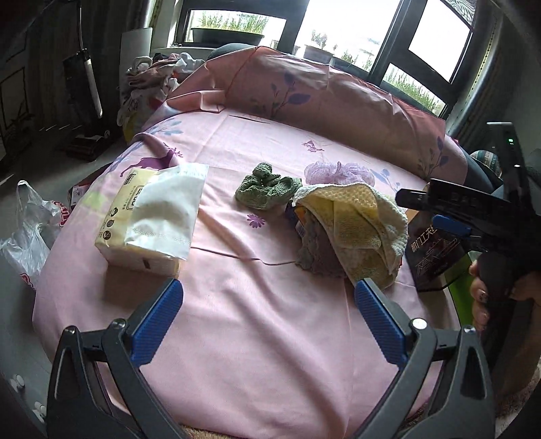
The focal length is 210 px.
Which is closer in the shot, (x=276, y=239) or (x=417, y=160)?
(x=276, y=239)

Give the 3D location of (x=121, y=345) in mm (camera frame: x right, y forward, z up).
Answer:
(-55, 51, -46)

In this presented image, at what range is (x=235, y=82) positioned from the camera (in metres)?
0.505

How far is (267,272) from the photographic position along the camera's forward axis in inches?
9.22

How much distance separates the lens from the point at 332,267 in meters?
0.248

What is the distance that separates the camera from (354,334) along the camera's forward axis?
203mm

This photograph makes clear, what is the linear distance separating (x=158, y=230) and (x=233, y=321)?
0.114m

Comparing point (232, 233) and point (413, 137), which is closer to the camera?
point (232, 233)

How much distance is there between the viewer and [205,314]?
18.3 centimetres

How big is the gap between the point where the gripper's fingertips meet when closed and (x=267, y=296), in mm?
96

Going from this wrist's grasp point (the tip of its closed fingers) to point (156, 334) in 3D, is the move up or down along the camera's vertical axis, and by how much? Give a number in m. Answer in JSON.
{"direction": "down", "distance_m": 0.017}

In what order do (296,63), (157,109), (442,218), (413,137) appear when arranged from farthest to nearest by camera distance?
1. (413,137)
2. (296,63)
3. (157,109)
4. (442,218)

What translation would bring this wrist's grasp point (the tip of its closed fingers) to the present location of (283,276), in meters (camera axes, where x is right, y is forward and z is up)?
(0.015, 0.107, -0.030)

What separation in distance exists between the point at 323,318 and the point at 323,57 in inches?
54.85

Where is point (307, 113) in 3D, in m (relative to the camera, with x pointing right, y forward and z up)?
(0.107, 0.548, 0.317)

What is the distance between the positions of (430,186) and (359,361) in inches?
7.68

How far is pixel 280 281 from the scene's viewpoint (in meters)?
0.232

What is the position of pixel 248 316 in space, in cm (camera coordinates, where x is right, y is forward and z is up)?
(-2.3, 19.3, -9.7)

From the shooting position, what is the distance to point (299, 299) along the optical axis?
22.1cm

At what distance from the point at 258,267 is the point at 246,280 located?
0.021m

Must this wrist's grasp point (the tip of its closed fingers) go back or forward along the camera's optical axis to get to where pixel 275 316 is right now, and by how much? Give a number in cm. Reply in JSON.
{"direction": "forward", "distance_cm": 7.0}

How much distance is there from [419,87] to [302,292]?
1.585 meters

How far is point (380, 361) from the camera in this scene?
0.181 m

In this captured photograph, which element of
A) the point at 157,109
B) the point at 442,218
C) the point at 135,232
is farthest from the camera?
the point at 157,109

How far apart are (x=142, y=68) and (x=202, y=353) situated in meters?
0.679

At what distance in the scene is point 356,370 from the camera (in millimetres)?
171

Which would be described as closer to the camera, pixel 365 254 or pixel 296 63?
pixel 365 254
